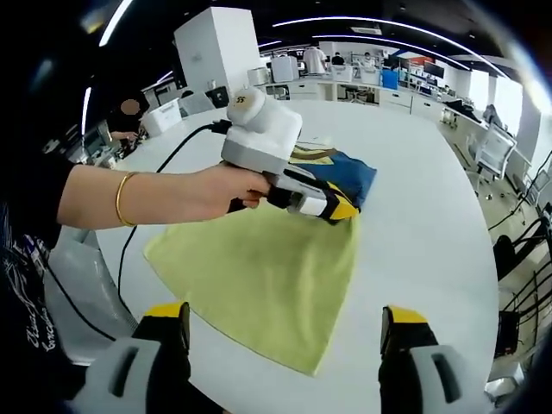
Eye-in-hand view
From where this photo was taken, how far away is the surface at (365, 326)? Tell me briefly.
=> Roughly 0.169 m.
Is it the surface at (349, 91) or the surface at (287, 312) that's closer to the camera? Tell me briefly.
=> The surface at (287, 312) is the nearer one.
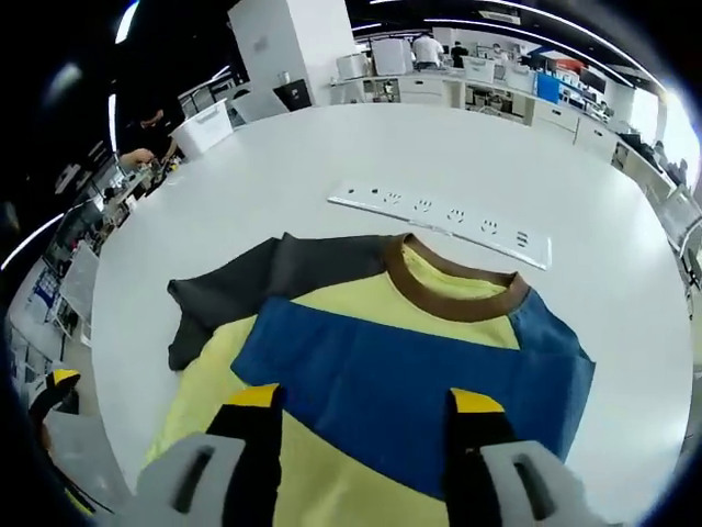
From where this photo was taken, how far away is the surface at (302, 304)? Tell me briefly.
=> Roughly 0.215 m.
Is it the surface at (317, 254) or the surface at (324, 199) that's closer to the camera? Tell me briefly.
=> The surface at (317, 254) is the nearer one.
